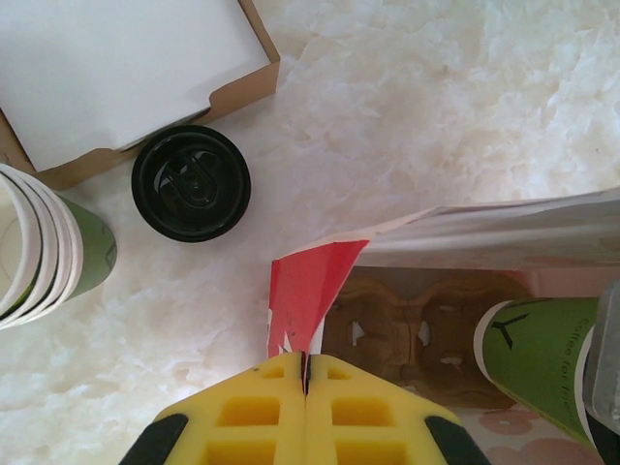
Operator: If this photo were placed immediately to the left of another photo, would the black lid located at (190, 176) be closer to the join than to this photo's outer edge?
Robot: no
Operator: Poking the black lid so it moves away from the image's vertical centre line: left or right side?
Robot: right
